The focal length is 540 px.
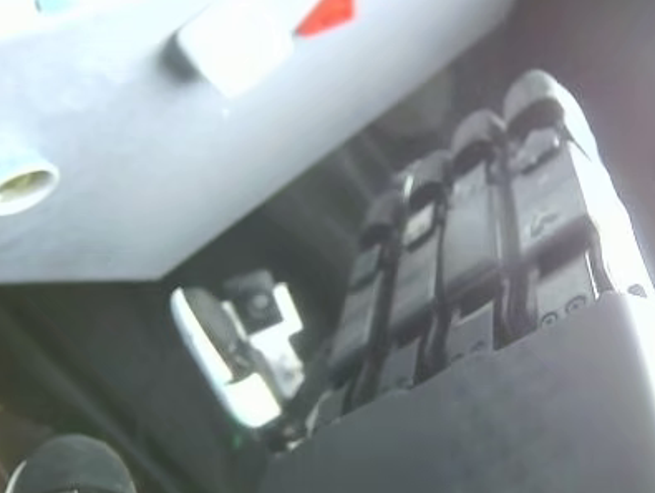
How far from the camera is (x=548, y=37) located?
2.399 ft

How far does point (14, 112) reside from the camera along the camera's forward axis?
30.7 cm

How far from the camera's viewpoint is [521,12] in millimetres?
755

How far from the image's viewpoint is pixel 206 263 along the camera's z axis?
859mm

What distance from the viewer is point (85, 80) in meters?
0.322

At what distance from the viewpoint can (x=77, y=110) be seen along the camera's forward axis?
1.121 feet

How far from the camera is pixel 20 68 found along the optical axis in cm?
28.3

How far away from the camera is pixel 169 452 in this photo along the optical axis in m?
1.079
